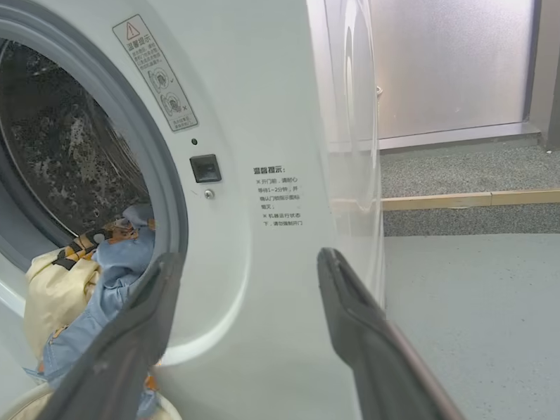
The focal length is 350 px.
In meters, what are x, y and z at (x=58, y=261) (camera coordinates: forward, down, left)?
(0.410, 0.065, 0.280)

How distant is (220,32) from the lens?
0.641ft

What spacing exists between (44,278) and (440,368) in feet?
2.07

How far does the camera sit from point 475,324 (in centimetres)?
68.6

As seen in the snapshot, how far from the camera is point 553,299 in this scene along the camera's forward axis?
2.317 ft

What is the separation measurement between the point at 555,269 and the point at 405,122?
60.0cm

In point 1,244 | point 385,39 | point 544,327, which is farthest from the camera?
point 385,39

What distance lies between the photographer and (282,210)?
242 mm

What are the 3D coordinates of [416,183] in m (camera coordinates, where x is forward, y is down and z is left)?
(0.975, -0.072, -0.370)

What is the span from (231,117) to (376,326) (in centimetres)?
17.5

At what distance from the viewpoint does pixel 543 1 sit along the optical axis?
0.93 meters

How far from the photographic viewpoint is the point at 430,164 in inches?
41.46

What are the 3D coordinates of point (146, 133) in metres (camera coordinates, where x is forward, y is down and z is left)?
(0.259, -0.059, 0.104)

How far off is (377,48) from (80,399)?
1.19m

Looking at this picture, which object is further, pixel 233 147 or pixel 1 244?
pixel 1 244

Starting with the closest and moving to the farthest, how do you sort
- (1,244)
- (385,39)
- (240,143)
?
(240,143)
(1,244)
(385,39)

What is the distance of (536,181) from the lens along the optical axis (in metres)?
0.88

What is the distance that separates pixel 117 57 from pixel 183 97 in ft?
0.19

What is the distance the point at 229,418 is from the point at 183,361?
4.00 inches

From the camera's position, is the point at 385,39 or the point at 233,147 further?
the point at 385,39

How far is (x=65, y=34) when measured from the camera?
9.34 inches

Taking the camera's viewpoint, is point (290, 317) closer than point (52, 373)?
Yes

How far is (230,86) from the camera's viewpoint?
0.21m
